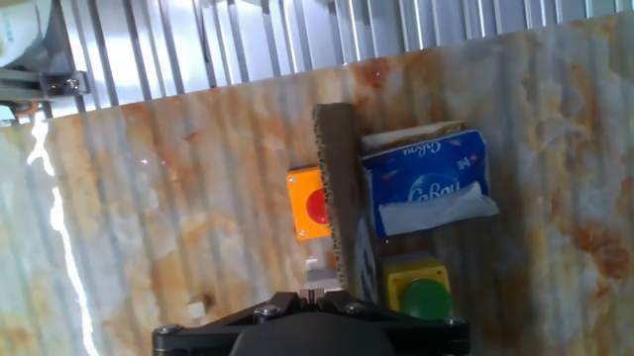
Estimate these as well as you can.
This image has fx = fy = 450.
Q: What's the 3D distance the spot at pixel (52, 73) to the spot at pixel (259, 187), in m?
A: 0.270
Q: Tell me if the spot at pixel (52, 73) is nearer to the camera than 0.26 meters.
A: No
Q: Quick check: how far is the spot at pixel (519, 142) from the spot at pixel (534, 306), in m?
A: 0.226
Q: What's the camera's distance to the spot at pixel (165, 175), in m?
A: 0.559
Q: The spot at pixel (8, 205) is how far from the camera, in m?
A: 0.550
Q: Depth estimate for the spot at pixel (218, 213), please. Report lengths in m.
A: 0.570
